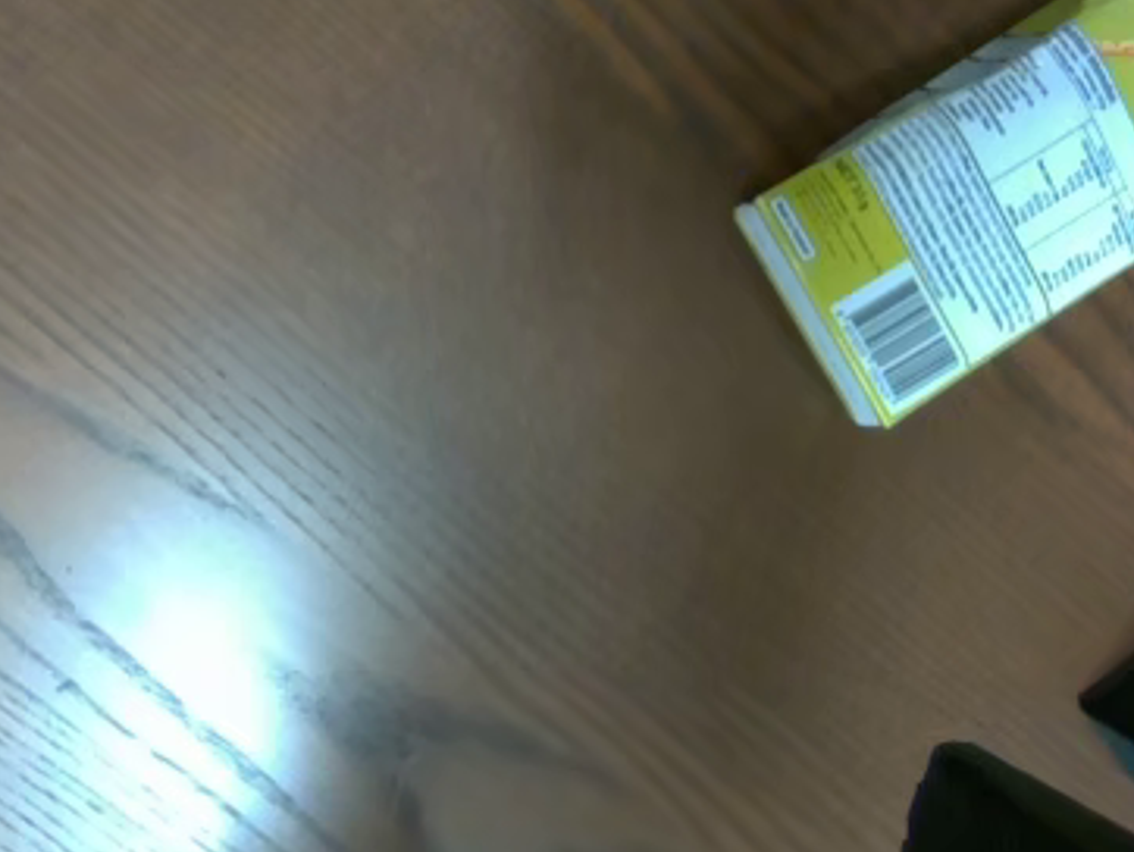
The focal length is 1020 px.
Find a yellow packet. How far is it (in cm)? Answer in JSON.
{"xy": [1104, 129], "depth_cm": 28.7}
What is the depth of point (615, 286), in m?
0.32
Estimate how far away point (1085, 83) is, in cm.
28.5
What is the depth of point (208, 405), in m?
0.33
